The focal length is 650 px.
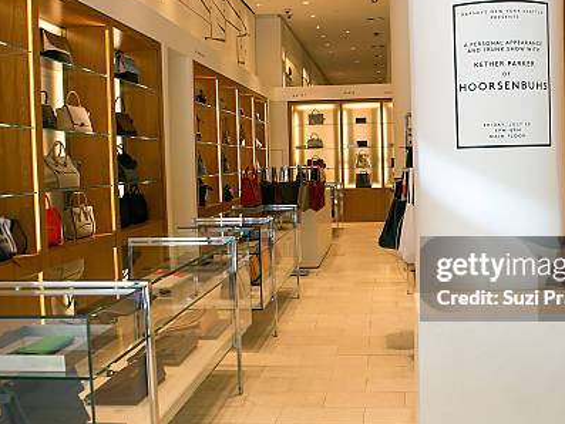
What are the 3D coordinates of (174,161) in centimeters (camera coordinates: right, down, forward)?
(-123, -58, 754)

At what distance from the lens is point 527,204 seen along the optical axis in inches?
90.7

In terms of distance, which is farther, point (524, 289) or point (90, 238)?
point (90, 238)

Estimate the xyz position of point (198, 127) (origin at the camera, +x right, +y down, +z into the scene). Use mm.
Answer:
(-1110, -1131, 8697)

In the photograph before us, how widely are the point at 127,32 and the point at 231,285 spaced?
3039 millimetres

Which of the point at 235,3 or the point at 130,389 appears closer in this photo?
the point at 130,389

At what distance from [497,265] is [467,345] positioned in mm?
329

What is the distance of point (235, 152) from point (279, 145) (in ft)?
11.3

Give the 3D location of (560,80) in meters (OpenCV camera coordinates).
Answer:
(1.04, -0.49, 2.33)

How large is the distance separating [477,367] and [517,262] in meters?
0.42

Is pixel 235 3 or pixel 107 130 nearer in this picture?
pixel 107 130

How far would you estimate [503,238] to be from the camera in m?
2.32

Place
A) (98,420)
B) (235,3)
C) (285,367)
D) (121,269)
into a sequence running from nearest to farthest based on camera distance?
1. (98,420)
2. (121,269)
3. (285,367)
4. (235,3)

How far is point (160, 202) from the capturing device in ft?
22.4

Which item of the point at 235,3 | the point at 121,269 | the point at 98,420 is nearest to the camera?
the point at 98,420

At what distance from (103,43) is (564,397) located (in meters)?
4.77

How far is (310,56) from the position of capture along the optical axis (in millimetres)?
19182

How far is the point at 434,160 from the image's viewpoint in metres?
2.37

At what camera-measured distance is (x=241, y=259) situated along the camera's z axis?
14.0 feet

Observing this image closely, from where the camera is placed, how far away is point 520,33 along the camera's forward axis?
2228mm

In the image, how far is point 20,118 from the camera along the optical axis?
14.4 feet

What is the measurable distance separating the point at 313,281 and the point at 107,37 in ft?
11.4

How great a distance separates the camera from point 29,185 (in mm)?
4433
